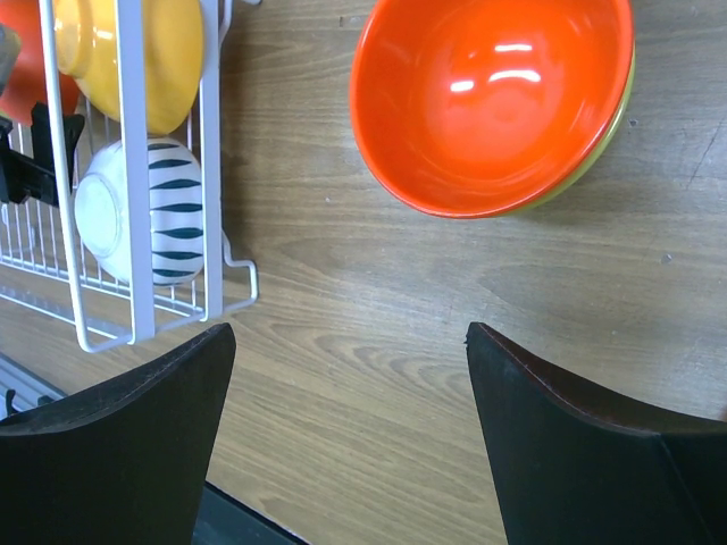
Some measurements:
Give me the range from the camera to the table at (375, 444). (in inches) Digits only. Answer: 12.8
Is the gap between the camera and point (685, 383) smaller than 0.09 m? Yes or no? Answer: no
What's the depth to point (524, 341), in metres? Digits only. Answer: 0.255
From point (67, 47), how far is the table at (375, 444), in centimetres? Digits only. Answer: 32.0
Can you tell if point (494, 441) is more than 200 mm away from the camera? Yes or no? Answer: no
